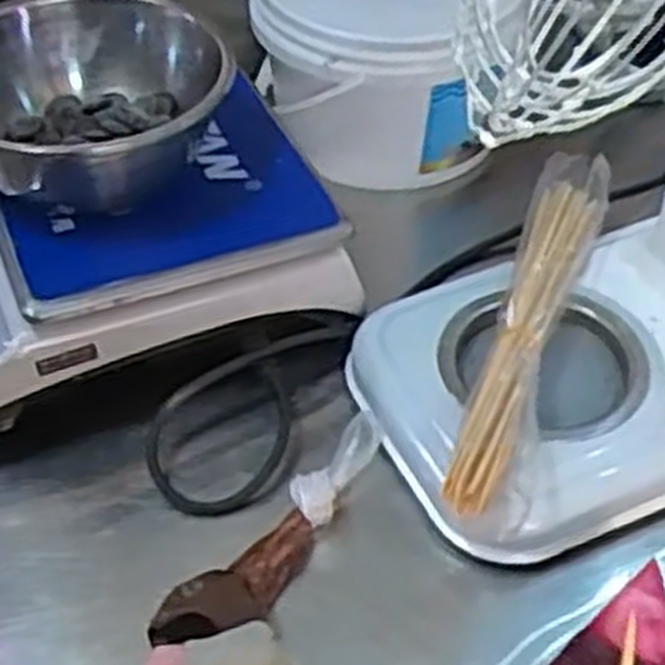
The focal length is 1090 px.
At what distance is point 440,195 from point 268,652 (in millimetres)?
499

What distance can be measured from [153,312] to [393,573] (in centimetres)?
23.2

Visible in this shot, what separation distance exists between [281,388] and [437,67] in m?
0.28

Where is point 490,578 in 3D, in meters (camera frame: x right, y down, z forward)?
(0.099, 0.154, 0.688)

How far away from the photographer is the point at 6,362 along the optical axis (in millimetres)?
703

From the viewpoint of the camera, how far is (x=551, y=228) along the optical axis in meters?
0.79

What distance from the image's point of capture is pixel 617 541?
69.9 cm

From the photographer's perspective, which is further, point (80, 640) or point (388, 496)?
point (388, 496)

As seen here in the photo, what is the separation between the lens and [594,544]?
69.8 centimetres

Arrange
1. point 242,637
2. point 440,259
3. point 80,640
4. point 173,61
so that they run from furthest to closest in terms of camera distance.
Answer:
point 440,259, point 173,61, point 80,640, point 242,637

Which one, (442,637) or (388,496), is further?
(388,496)

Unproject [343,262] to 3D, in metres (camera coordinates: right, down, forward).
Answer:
(0.008, -0.049, 0.766)

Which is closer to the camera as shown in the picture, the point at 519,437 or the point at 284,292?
the point at 519,437

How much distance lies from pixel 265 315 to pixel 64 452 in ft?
0.55

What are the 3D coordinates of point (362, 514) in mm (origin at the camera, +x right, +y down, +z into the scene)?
(20, 122, 732)

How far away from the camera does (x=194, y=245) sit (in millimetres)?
737

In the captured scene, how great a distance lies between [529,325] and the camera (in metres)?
0.73

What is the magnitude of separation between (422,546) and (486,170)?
39.8 centimetres

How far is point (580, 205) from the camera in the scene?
80.8 cm

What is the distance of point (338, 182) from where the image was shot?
3.127ft

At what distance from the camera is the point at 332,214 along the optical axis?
0.76 metres

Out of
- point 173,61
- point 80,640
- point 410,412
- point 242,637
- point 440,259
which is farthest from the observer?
point 440,259

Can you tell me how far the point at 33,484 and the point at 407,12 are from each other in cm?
46.1
